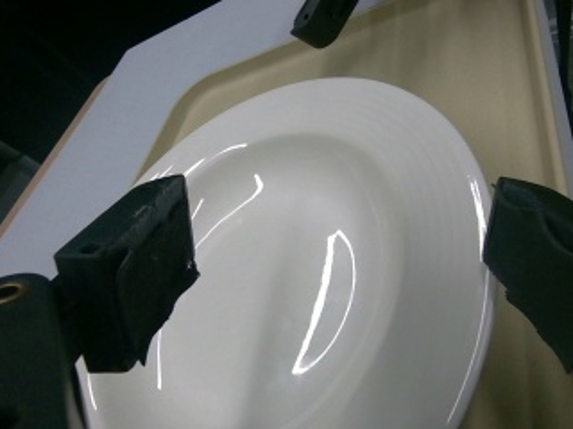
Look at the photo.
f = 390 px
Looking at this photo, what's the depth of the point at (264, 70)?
31.0cm
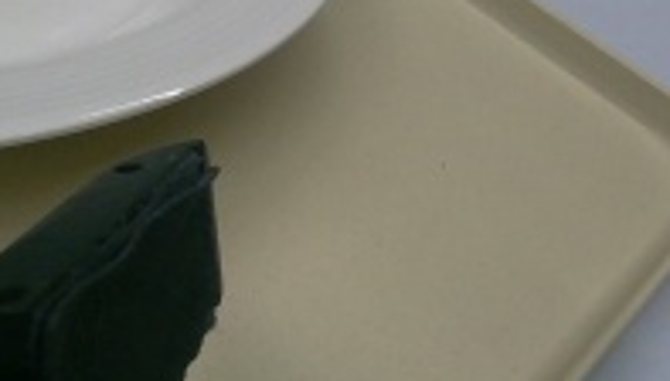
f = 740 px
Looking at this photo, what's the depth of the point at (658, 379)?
16.5cm
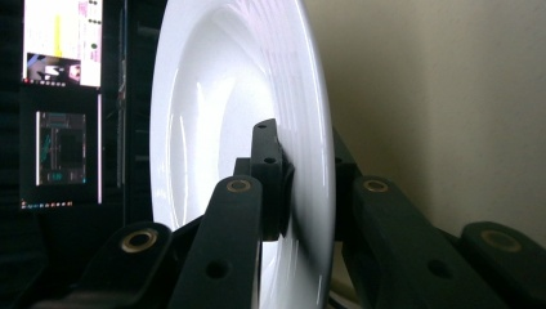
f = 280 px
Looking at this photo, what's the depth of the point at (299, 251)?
8.4cm
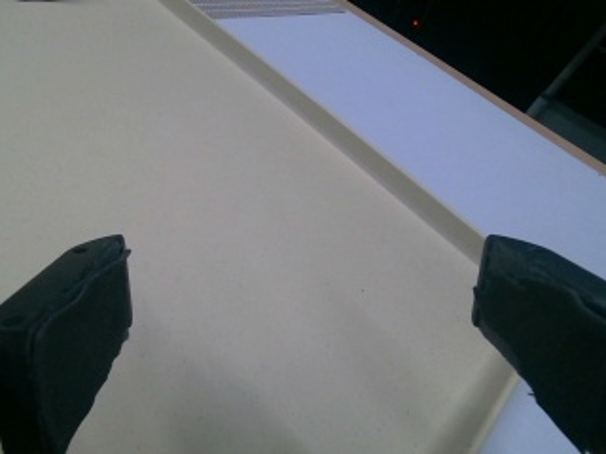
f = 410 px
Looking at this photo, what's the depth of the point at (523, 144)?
35.9cm
